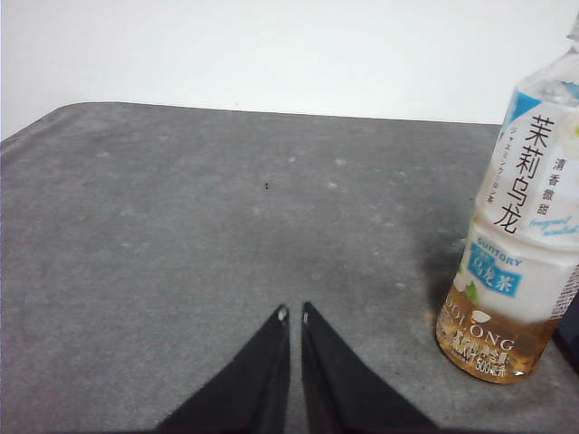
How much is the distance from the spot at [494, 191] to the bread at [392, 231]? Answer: not visible
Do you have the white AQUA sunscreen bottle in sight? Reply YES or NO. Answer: NO
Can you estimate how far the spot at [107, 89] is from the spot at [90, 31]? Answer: approx. 8.8 cm
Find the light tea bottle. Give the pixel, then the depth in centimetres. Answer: [520, 245], 21.3 cm
